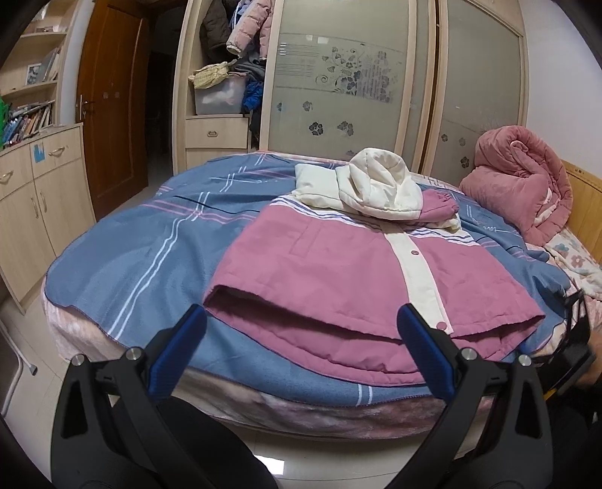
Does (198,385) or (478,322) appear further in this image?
(478,322)

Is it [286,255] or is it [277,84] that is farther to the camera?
[277,84]

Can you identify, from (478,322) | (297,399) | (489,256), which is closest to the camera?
(297,399)

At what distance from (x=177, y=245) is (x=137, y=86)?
2224 millimetres

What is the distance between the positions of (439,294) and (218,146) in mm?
1377

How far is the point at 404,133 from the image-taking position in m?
1.122

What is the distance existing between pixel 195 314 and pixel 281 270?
0.576 ft

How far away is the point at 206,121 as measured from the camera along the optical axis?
3.931 ft

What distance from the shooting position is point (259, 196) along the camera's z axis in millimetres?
504

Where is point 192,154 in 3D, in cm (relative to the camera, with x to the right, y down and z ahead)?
(-70.3, -54.7, 130.4)

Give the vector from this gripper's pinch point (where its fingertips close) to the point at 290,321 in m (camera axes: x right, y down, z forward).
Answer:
(-0.012, 0.055, 0.112)

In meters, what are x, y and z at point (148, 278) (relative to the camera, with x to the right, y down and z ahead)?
(-0.214, 0.055, 0.269)

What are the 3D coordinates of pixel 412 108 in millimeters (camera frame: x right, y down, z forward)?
(636, -750, 1068)

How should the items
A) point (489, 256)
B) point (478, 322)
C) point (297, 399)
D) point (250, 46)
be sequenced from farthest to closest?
1. point (250, 46)
2. point (489, 256)
3. point (478, 322)
4. point (297, 399)

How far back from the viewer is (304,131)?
1173mm

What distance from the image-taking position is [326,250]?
0.335m

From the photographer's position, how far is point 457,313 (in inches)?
10.27

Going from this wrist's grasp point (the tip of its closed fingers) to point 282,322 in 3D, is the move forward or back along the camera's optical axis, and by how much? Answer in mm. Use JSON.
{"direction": "forward", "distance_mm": 111}

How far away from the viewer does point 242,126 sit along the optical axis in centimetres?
121.3

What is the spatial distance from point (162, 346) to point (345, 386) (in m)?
0.208

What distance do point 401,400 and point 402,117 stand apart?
4.313 ft

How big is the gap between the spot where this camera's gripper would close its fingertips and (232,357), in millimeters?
141

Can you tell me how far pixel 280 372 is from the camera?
0.210 metres

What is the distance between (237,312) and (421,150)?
1376 millimetres

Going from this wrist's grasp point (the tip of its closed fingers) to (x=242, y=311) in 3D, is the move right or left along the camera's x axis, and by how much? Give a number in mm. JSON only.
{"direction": "left", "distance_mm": 66}

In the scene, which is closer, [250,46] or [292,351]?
[292,351]

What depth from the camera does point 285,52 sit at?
3.091ft
